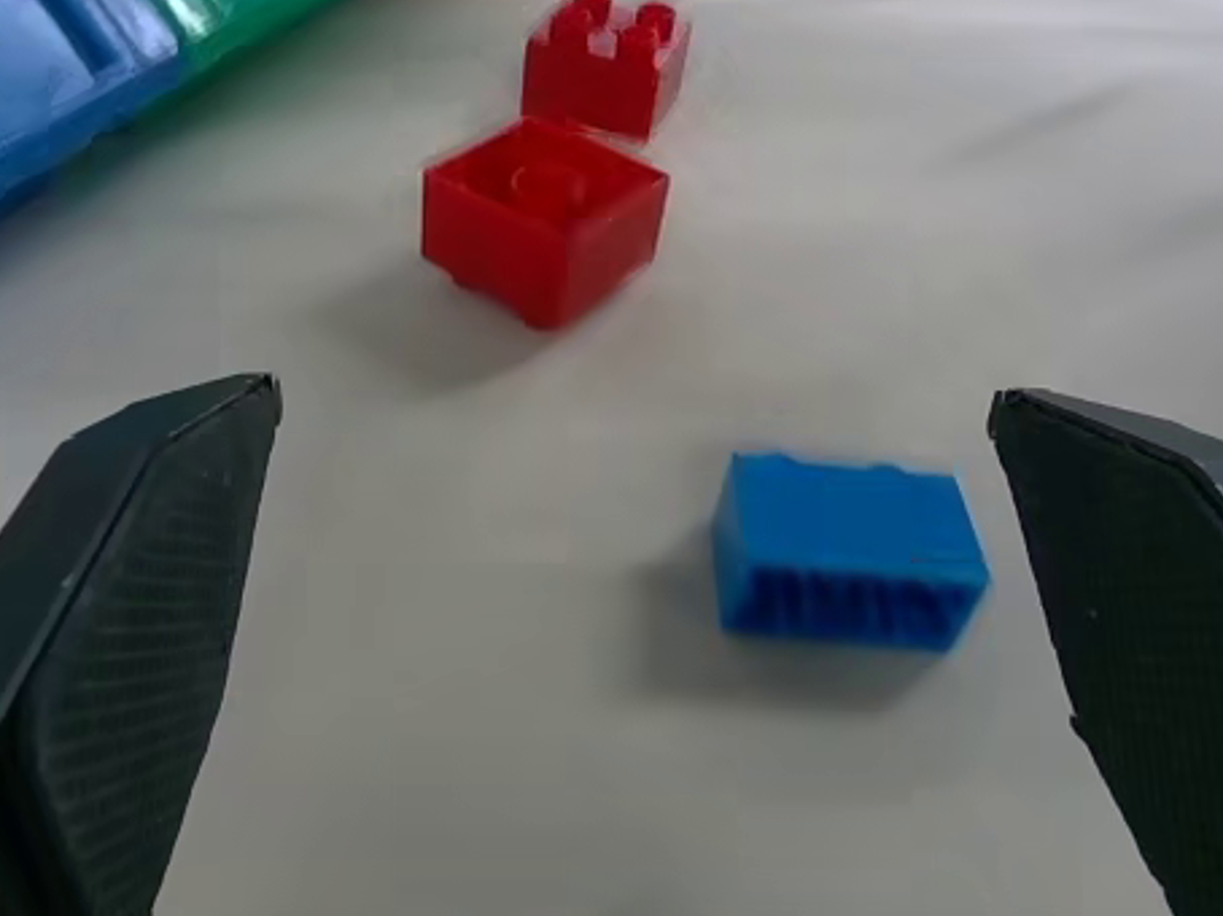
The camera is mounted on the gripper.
Lengthwise, the blue block at (x=831, y=550) comes in at around 35mm.
Measured across, the blue block at (x=831, y=550) comes to 24mm.
